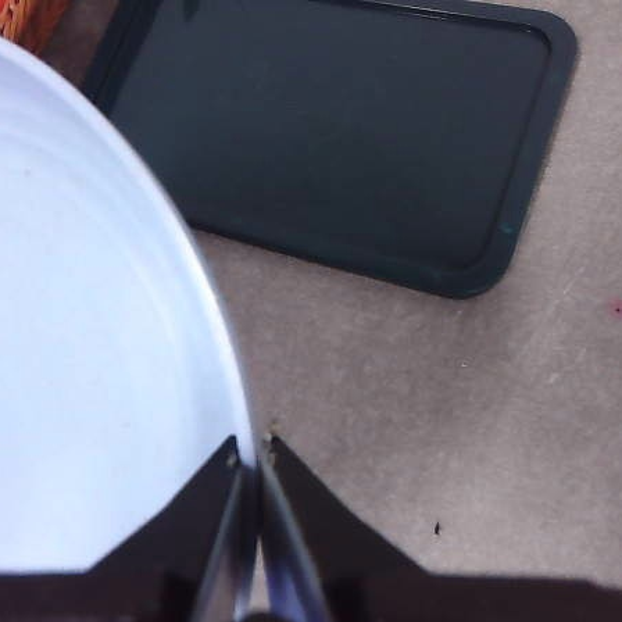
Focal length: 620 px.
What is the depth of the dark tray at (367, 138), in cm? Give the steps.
True size ≈ 26.6 cm
Edge pixels: (101, 47), (539, 166)
Size in pixels = sqrt((539 - 101)^2 + (166 - 47)^2) = 454 px
Distance from the camera = focal length * true size / size in pixels = 620 * 26.6 / 454 = 36.3 cm
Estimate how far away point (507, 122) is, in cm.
32.6
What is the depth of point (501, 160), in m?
0.321
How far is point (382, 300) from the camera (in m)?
0.320
